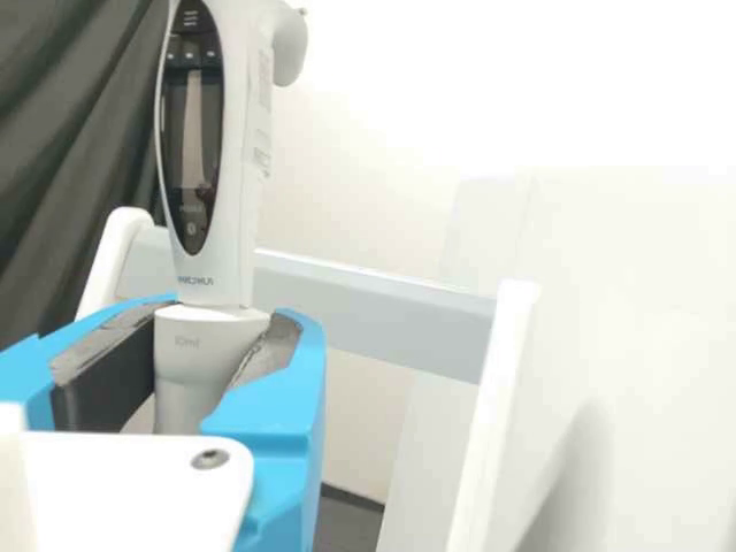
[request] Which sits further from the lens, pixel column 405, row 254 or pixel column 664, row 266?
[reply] pixel column 405, row 254
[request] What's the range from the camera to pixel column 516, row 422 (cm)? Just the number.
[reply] 36.4
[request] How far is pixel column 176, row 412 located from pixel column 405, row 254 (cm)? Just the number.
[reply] 92.7
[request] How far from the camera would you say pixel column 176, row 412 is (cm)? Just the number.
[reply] 12.2
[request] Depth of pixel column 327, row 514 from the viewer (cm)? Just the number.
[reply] 72.5
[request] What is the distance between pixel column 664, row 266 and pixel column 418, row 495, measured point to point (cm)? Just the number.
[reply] 32.8
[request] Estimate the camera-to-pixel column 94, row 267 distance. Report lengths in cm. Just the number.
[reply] 34.6
